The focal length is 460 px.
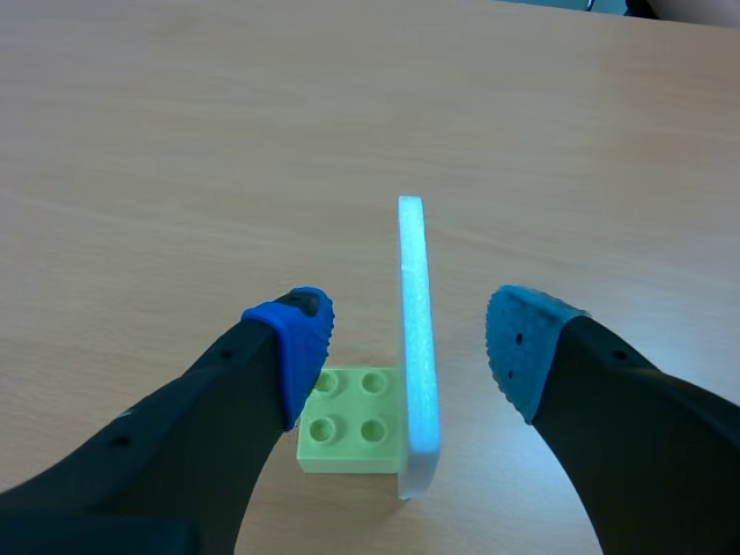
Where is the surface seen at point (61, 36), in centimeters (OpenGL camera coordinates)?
(-21.8, 17.6, -31.4)

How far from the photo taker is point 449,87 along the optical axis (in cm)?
29.5

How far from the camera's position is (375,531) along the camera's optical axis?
0.484 feet

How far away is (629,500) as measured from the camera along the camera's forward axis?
0.288 feet

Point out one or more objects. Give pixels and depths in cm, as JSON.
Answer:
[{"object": "studded lime-green plastic brick", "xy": [347, 422], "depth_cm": 14.6}]

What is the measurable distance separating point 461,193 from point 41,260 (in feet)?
0.670

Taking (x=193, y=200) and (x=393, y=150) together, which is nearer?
(x=193, y=200)

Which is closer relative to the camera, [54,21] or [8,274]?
[8,274]

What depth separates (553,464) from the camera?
162 millimetres

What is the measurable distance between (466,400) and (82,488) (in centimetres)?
13.7

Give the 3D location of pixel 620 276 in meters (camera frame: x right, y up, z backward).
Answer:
(0.115, 0.005, -0.211)

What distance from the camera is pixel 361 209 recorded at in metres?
0.230

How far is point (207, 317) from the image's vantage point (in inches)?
7.53

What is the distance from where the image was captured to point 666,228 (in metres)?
0.231

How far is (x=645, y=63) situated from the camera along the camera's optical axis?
32.3 centimetres

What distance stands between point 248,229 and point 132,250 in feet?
0.175

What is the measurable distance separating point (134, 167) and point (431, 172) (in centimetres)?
16.0

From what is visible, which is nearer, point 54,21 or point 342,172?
point 342,172
